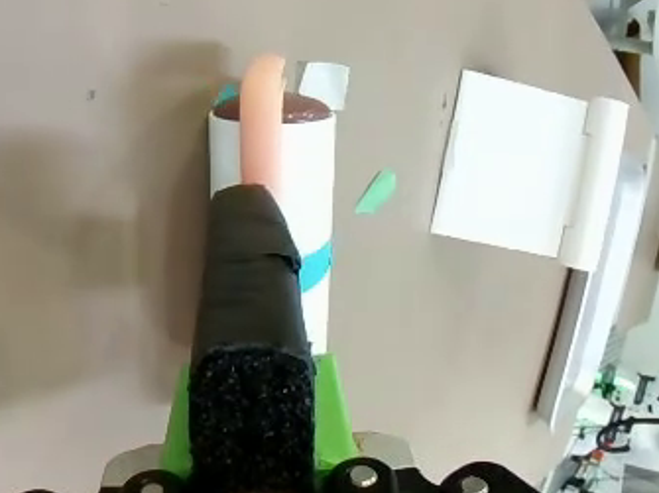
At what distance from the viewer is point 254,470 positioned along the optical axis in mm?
107

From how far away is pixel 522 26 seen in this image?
19.71 inches

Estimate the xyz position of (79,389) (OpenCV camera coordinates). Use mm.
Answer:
(-84, 50, 229)

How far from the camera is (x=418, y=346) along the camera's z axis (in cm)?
46.5

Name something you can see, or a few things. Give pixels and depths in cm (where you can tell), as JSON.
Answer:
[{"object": "table", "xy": [32, 10], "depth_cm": 17.7}, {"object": "roller", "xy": [276, 209]}]

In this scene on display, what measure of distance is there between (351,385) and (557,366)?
0.50 metres

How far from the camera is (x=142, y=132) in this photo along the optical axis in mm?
224

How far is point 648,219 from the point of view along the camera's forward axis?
2374mm

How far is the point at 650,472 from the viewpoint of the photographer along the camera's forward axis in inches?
109.61

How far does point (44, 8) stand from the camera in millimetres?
180

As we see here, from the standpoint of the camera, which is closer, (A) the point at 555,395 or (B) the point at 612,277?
(A) the point at 555,395

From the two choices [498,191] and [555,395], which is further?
[555,395]

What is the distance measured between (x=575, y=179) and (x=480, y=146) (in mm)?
65

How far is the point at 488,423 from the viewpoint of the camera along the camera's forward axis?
2.225 ft

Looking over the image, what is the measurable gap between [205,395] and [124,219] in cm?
13.2

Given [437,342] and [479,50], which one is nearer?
[479,50]

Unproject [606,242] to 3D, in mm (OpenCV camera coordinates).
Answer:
(412, -4, 1003)

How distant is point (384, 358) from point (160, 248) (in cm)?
21.7
